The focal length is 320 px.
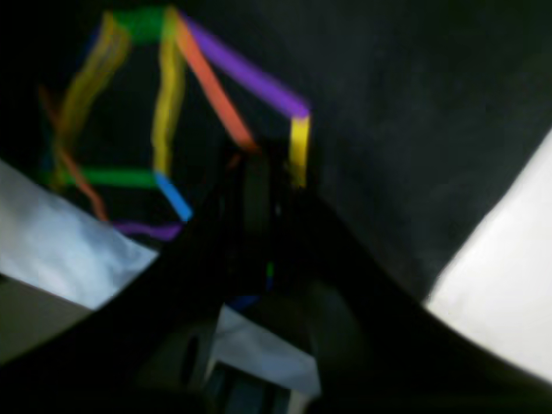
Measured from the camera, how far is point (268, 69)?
0.13 m

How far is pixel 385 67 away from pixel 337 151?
0.04m

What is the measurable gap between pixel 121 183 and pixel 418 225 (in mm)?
141

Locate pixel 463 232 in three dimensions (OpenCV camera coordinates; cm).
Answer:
(7.8, 1.0, 13.6)

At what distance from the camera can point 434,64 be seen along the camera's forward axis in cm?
11.9

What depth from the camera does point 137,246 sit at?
0.554ft

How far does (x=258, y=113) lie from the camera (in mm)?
135

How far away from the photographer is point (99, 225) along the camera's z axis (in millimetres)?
169

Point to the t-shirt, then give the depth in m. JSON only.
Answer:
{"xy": [413, 84], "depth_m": 0.123}

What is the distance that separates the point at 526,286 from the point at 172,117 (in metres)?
0.17

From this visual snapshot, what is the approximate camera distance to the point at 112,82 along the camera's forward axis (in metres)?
0.14

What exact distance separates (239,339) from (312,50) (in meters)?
0.15

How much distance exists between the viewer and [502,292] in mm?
141

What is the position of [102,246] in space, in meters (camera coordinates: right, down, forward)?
(-0.096, 0.022, 0.173)

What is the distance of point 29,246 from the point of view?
0.18 meters
